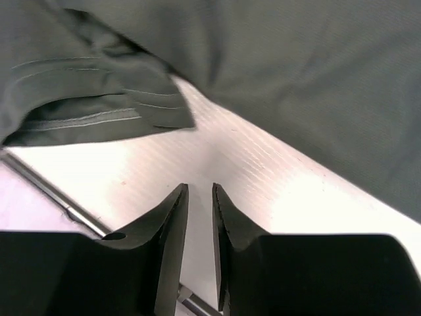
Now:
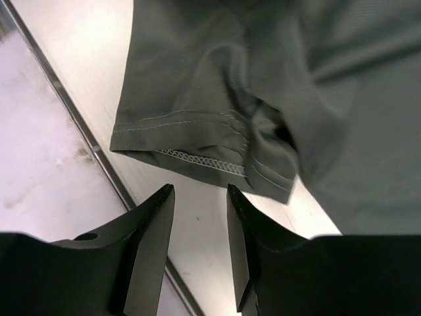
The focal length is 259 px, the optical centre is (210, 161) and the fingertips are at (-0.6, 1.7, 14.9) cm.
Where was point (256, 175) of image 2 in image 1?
[144, 108]
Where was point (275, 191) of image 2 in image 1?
[173, 116]
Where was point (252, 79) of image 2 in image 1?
out of view
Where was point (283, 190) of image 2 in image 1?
[179, 110]
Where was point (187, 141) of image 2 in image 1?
[67, 102]
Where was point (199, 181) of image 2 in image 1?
[104, 142]
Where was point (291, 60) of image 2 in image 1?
out of view
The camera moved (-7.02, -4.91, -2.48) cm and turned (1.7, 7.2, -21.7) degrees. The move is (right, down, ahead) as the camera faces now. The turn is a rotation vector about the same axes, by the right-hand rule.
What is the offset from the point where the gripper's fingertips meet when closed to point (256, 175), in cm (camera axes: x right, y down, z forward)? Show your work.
Same point in image 1: (144, 108)
Lens distortion: small
Corrected for the turn = (144, 108) rotated by (-1.7, -7.2, 21.7) degrees = (133, 87)
Shift in x = 133 - 256 = -123 px
Pixels from centre = 133 - 210 = -77 px
Depth = (focal length * move right - pixels from centre * move ahead) / shift = (259 * (-7.02) - (-77) * (-2.48)) / (-123) = (-1818.18 - 190.96) / (-123) = -2009.14 / (-123) = 16.3 cm
Right of the camera = (x - centre x) * depth / focal length = (256 - 210) * 16.3 / 259 = 2.9 cm
Down from the camera = (y - centre y) * depth / focal length = (175 - 161) * 16.3 / 259 = 0.9 cm
Offset = (right, down, depth) - fingertips = (2.9, 0.9, 16.3) - (-0.6, 1.7, 14.9) = (3.5, -0.8, 1.4) cm
Is that point where the fingertips would close? no
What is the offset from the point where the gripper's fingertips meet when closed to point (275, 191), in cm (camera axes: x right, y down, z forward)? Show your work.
Same point in image 1: (173, 116)
Lens distortion: small
Corrected for the turn = (173, 116) rotated by (-1.7, -7.2, 21.7) degrees = (158, 106)
Shift in x = 158 - 275 = -117 px
Pixels from centre = 158 - 210 = -52 px
Depth = (focal length * move right - pixels from centre * move ahead) / shift = (259 * (-7.02) - (-52) * (-2.48)) / (-117) = (-1818.18 - 128.96) / (-117) = -1947.14 / (-117) = 16.6 cm
Right of the camera = (x - centre x) * depth / focal length = (275 - 210) * 16.6 / 259 = 4.2 cm
Down from the camera = (y - centre y) * depth / focal length = (191 - 161) * 16.6 / 259 = 1.9 cm
Offset = (right, down, depth) - fingertips = (4.2, 1.9, 16.6) - (-0.6, 1.7, 14.9) = (4.8, 0.2, 1.7) cm
Is that point where the fingertips would close? maybe
